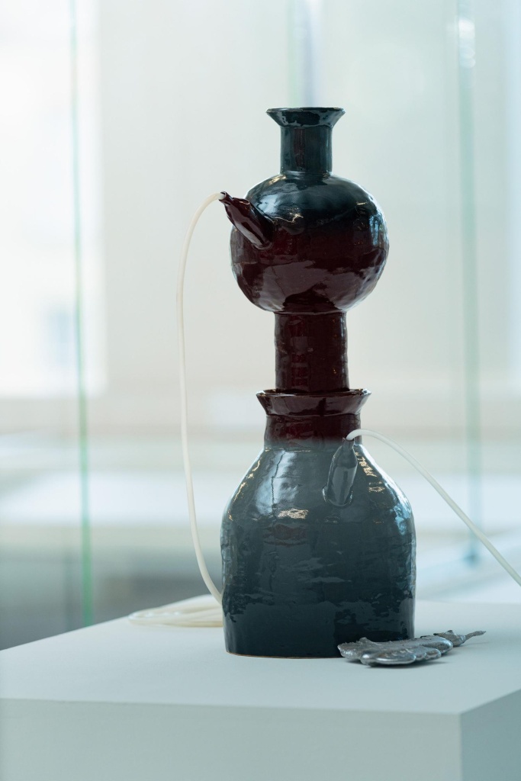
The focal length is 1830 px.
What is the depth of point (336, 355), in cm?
170.6
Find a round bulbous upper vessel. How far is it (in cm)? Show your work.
Pixel: (310, 227)
Edge pixels: (310, 108), (310, 312)
Span in pixels = 312 - 108 = 204 px
Physical span ≈ 18.7 cm
Distance = focal length · physical span / span in pixels = 1830 · 18.7 / 204 = 167.8 cm
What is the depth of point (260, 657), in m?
1.697
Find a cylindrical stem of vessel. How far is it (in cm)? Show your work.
Pixel: (311, 353)
Edge pixels: (310, 314), (313, 392)
Span in pixels = √((313 - 310)² + (392 - 314)²) = 78 px
Physical span ≈ 7.3 cm
Distance = focal length · physical span / span in pixels = 1830 · 7.3 / 78 = 171.3 cm
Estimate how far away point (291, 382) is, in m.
1.704
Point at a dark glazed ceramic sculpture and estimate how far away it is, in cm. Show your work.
Pixel: (307, 467)
Edge pixels: (303, 108), (319, 655)
Span in pixels = √((319 - 303)² + (655 - 108)²) = 547 px
Physical span ≈ 50.2 cm
Distance = focal length · physical span / span in pixels = 1830 · 50.2 / 547 = 167.9 cm
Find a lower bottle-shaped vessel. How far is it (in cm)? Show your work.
Pixel: (315, 538)
Edge pixels: (315, 655), (317, 395)
Span in pixels = √((317 - 315)² + (655 - 395)²) = 260 px
Physical span ≈ 23.8 cm
Distance = focal length · physical span / span in pixels = 1830 · 23.8 / 260 = 167.5 cm
